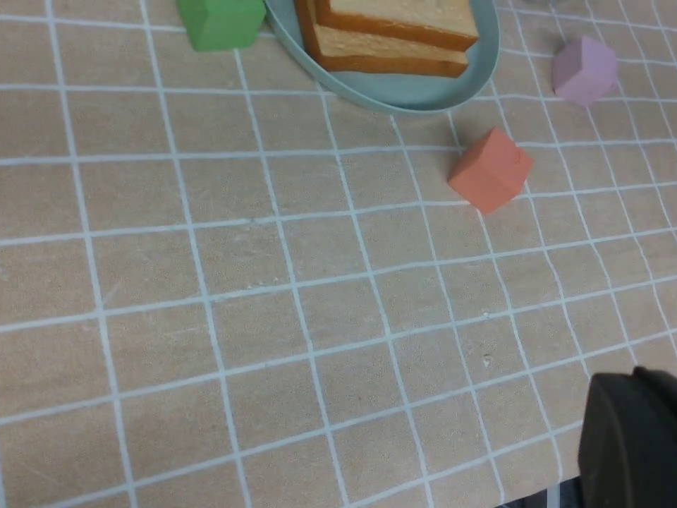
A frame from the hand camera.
depth margin the spot at 535,77 over the spot at 176,154: 14.6 cm
3D distance between the spot at 526,222 and the spot at 535,77: 13.1 cm
distance the spot at 176,154 to the spot at 358,208: 10.7 cm
distance from camera to the spot at 565,304: 42.7 cm
